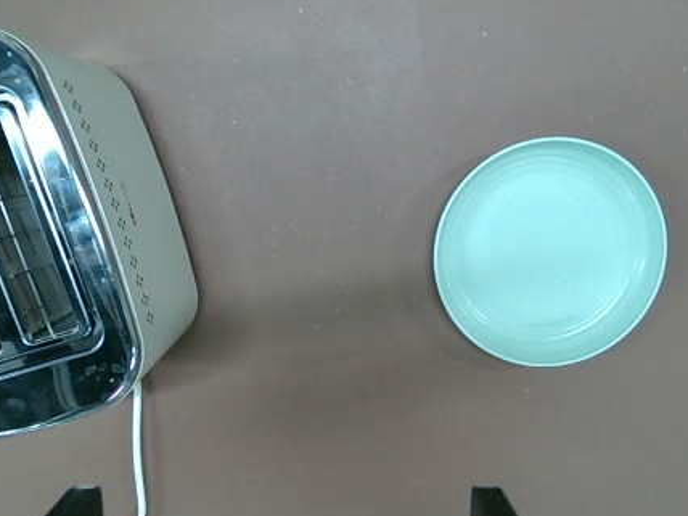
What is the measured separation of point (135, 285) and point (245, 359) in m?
0.194

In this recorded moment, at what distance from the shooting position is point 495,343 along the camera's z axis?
0.559 meters

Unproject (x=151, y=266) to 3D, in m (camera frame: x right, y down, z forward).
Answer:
(-0.138, 0.006, 0.444)

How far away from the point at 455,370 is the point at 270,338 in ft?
0.568

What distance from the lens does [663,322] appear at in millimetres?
571

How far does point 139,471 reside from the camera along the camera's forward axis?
0.584 meters

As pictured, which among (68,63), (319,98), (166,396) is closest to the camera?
(68,63)

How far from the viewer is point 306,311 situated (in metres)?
0.568

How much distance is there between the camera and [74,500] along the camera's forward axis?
13.9cm

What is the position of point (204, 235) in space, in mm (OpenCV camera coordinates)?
(-125, -20, 557)

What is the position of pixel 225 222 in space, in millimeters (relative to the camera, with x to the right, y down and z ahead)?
(-106, -31, 556)

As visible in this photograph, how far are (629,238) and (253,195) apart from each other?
1.090 ft

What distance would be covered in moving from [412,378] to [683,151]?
1.021 feet

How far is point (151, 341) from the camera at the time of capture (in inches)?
16.42

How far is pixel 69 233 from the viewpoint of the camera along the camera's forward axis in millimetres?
371

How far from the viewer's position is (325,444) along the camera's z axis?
0.589m

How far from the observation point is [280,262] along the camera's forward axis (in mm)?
562

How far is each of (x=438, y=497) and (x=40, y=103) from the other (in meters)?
0.481

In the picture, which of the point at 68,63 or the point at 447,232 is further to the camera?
the point at 447,232

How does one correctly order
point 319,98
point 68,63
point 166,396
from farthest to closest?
point 166,396 → point 319,98 → point 68,63

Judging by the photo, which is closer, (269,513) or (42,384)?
(42,384)

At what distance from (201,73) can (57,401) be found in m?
0.296

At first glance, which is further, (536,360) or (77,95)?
(536,360)
